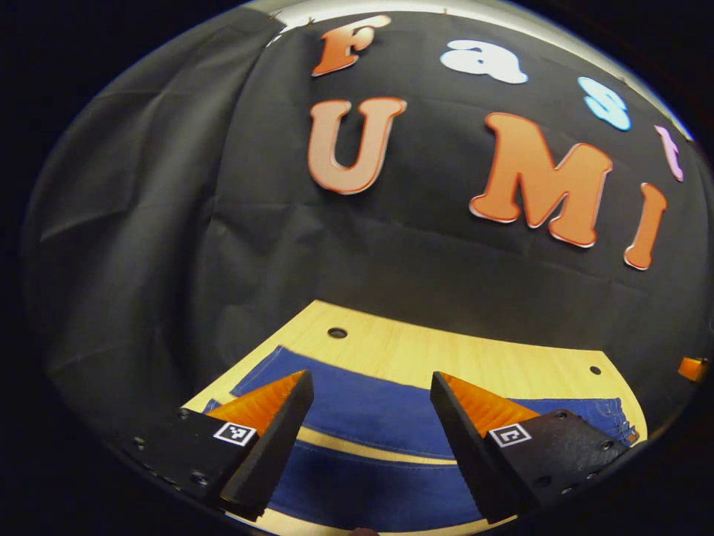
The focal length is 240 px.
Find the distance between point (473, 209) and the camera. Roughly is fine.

20 inches

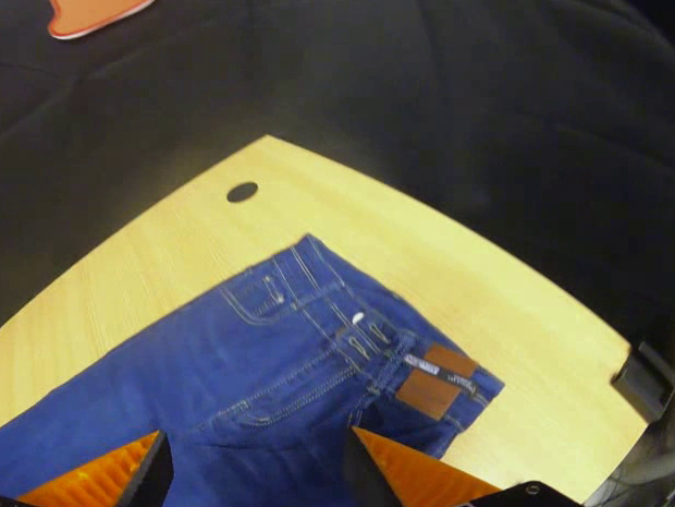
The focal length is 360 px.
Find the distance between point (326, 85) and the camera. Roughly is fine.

24 inches

